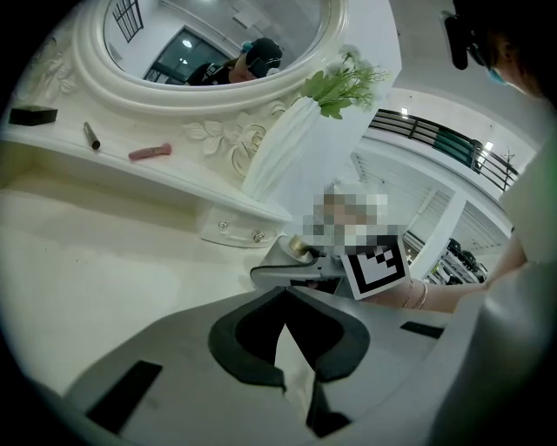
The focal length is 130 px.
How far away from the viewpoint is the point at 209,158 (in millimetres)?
225

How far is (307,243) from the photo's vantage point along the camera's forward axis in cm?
18.3

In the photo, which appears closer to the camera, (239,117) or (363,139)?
(239,117)

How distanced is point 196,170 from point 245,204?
0.343ft

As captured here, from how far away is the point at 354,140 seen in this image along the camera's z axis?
0.49 m

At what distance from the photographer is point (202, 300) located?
0.400 ft

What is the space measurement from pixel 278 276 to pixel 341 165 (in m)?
0.58

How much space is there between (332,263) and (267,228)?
0.455 ft

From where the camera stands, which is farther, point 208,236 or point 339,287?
point 208,236

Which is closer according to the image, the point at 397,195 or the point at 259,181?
the point at 259,181

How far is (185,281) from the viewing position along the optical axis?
12.6cm

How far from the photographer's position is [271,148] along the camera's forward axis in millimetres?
195

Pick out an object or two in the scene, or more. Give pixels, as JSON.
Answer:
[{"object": "ornate oval mirror", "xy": [218, 53]}]

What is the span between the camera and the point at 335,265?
0.14 meters

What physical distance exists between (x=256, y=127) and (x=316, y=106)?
123 millimetres

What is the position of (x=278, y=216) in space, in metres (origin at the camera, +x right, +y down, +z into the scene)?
(-0.003, -0.012, 0.249)

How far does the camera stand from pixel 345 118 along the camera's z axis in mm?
390

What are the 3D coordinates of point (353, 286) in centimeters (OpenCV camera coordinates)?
(7.4, 6.4, 11.5)
